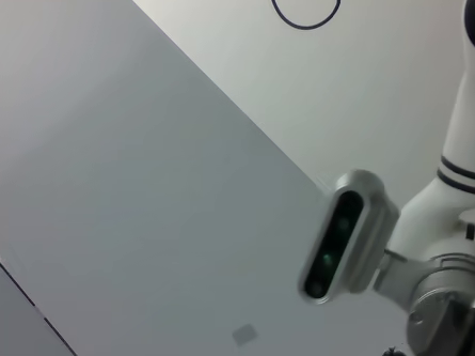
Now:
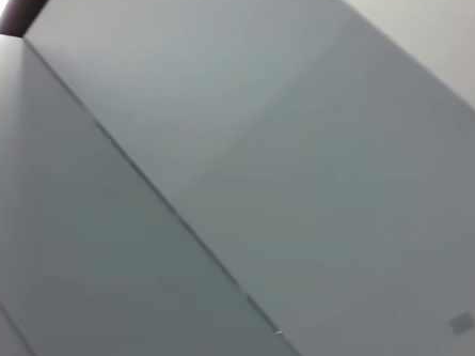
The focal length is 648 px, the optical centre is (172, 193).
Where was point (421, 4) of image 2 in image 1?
[219, 31]
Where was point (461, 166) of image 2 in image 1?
[245, 181]
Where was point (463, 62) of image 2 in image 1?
[255, 88]
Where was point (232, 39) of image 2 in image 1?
[30, 40]
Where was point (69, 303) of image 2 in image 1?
out of view
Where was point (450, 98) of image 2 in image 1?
[237, 117]
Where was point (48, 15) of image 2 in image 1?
out of view
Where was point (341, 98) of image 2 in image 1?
[138, 110]
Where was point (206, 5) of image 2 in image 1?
[4, 2]
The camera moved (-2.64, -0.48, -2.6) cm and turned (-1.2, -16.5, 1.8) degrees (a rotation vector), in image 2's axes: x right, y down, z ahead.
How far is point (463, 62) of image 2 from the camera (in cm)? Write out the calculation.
Same point in image 1: (255, 88)
Lens distortion: small
With the camera's turn undone = (255, 88) rotated by (1.2, 16.5, -1.8) degrees = (454, 59)
Disparity in x = 454 - 463 = -9 px, too small to triangulate
Depth by eye ≈ 180.0 cm
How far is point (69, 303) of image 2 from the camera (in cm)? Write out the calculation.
Same point in image 1: out of view, so can't triangulate
Depth by eye ≈ 72.0 cm
